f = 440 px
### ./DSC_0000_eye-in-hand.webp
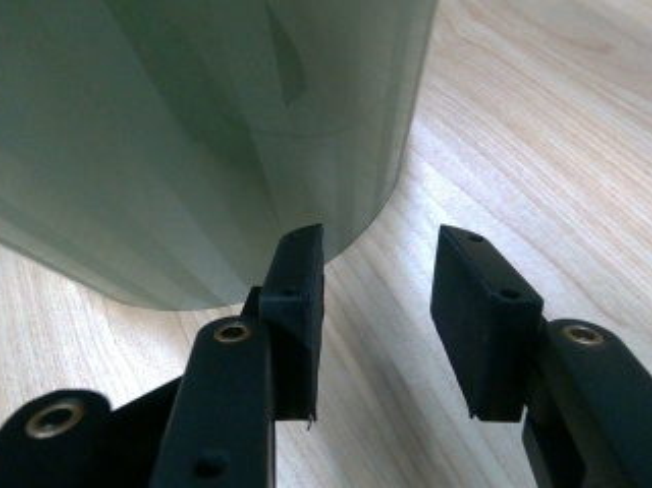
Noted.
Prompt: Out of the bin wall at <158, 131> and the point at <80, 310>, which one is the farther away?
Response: The point at <80, 310>

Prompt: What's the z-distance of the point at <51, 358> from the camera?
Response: Approx. 5.9 inches

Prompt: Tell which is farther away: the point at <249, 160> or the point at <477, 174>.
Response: The point at <477, 174>

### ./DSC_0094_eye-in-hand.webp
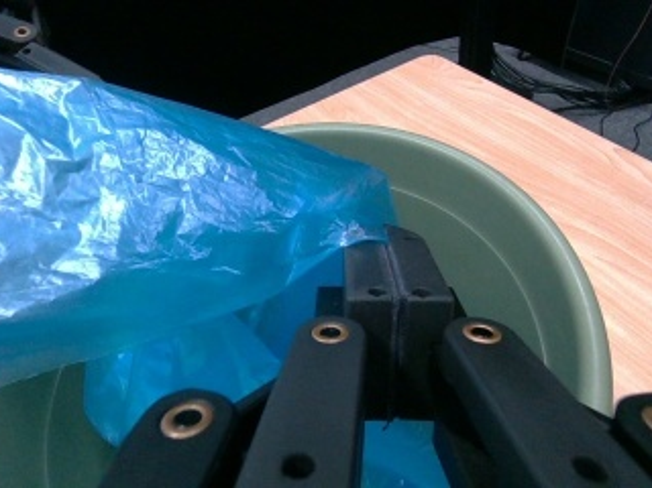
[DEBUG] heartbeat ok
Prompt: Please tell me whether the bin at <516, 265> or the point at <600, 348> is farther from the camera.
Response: The bin at <516, 265>

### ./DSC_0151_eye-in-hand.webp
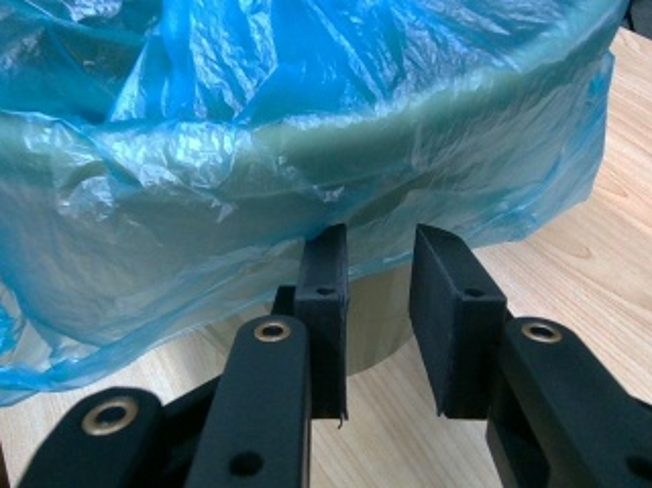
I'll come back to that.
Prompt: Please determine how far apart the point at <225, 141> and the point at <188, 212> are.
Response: Approx. 0.6 inches

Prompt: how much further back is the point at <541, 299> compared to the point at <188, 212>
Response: Approx. 7.4 inches

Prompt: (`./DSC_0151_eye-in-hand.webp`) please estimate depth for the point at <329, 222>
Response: Approx. 3.8 inches

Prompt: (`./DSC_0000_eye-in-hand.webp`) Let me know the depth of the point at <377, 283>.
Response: Approx. 6.0 inches

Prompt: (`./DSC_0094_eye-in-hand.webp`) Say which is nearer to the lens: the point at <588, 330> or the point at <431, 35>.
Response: The point at <588, 330>

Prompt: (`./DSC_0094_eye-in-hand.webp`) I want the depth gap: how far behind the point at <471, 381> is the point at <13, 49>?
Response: Approx. 4.0 inches

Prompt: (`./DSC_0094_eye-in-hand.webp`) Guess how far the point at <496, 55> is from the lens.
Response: Approx. 68.9 inches

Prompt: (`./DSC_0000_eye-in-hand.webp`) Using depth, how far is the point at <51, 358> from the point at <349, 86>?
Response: Approx. 5.2 inches

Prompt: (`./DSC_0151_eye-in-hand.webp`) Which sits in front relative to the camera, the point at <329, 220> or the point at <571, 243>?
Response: The point at <329, 220>

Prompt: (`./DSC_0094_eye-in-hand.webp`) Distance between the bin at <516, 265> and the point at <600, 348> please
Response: Approx. 2.1 inches

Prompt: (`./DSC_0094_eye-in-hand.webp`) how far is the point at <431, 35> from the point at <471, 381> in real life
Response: Approx. 66.6 inches

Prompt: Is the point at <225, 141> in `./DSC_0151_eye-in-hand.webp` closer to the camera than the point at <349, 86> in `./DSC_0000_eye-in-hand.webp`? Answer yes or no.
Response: Yes

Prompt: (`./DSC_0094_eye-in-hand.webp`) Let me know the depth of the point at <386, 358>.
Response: Approx. 3.2 inches

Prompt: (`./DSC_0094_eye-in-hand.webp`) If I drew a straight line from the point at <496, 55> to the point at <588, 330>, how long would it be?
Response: Approx. 74.7 inches

